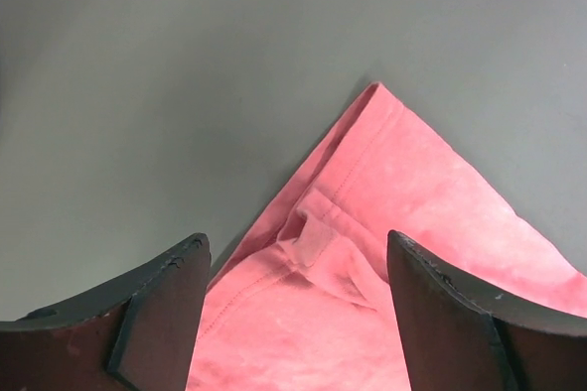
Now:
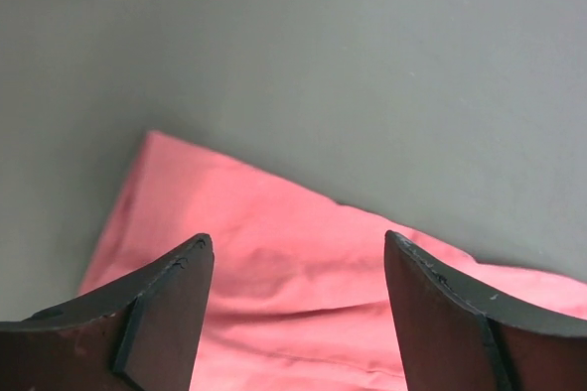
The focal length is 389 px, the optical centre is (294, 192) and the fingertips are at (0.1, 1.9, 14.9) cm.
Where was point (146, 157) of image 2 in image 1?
[365, 105]
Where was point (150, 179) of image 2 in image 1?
[363, 126]
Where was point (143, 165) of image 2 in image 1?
[360, 111]
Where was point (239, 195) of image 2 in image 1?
[432, 170]
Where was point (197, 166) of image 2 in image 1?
[405, 128]
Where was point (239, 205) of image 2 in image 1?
[429, 180]
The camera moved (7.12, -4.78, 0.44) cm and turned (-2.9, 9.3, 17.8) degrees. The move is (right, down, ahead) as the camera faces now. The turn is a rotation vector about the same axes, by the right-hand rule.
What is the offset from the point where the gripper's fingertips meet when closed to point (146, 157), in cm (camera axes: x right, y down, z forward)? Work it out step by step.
In image 1: (365, 105)
Lens distortion: small
With the camera's turn undone = (365, 105) rotated by (2.9, -9.3, -17.8) degrees = (270, 77)
Parallax in x = 270 - 146 = 124 px
Pixels from centre = 270 - 294 = -24 px
Depth = (focal length * move right - pixels from centre * move ahead) / parallax = (389 * 7.12 - (-24) * 0.44) / 124 = (2769.68 - (-10.56)) / 124 = 2780.24 / 124 = 22.4 cm
Right of the camera = (x - centre x) * depth / focal length = (146 - 294) * 22.4 / 389 = -8.5 cm
Down from the camera = (y - centre y) * depth / focal length = (157 - 192) * 22.4 / 389 = -2.0 cm
From the fingertips = (right, down, depth) - fingertips = (-8.5, -2.0, 22.4) - (0.1, 1.9, 14.9) = (-8.6, -3.9, 7.5) cm
Would the fingertips close on that exact spot? no
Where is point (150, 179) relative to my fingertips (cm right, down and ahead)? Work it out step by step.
In image 1: (363, 126)
Lens distortion: small
With the camera's turn undone = (363, 126) rotated by (2.9, -9.3, -17.8) degrees = (274, 98)
Parallax in x = 274 - 150 = 124 px
Pixels from centre = 274 - 294 = -20 px
Depth = (focal length * move right - pixels from centre * move ahead) / parallax = (389 * 7.12 - (-20) * 0.44) / 124 = (2769.68 - (-8.8)) / 124 = 2778.48 / 124 = 22.4 cm
Right of the camera = (x - centre x) * depth / focal length = (150 - 294) * 22.4 / 389 = -8.3 cm
Down from the camera = (y - centre y) * depth / focal length = (179 - 192) * 22.4 / 389 = -0.7 cm
From the fingertips = (right, down, depth) - fingertips = (-8.3, -0.7, 22.4) - (0.1, 1.9, 14.9) = (-8.4, -2.6, 7.5) cm
Would the fingertips close on that exact spot? no
